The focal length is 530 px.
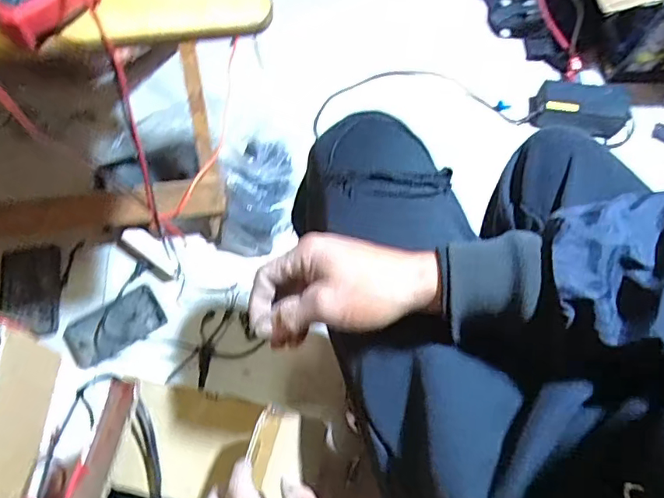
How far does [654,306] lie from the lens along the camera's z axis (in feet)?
1.136

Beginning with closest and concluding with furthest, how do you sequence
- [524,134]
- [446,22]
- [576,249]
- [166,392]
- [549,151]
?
[576,249] < [166,392] < [549,151] < [524,134] < [446,22]

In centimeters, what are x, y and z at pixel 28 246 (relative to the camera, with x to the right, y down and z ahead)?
(-52.2, -0.5, 87.7)

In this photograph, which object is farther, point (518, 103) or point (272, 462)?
point (518, 103)

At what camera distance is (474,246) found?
391 millimetres

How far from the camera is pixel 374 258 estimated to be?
399 millimetres

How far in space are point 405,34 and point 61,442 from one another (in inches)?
47.36

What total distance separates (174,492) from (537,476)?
359 mm

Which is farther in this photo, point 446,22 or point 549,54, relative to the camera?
point 446,22

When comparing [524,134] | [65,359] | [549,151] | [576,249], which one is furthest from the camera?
[524,134]

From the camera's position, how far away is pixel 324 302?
378 mm

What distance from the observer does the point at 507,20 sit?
1160mm

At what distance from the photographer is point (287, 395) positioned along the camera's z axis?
84.7cm

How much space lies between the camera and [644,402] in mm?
372

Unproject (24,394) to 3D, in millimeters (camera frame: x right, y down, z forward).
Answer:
(-402, 191, 666)

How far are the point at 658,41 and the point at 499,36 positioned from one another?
29.4 cm

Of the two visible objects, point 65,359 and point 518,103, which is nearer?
point 65,359

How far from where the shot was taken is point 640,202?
372 mm

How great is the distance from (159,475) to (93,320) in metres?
0.399

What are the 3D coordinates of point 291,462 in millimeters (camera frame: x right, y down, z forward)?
(-39, 202, 496)

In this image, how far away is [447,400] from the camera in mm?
406

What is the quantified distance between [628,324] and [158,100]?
3.041 feet

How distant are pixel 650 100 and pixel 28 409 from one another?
4.051 ft
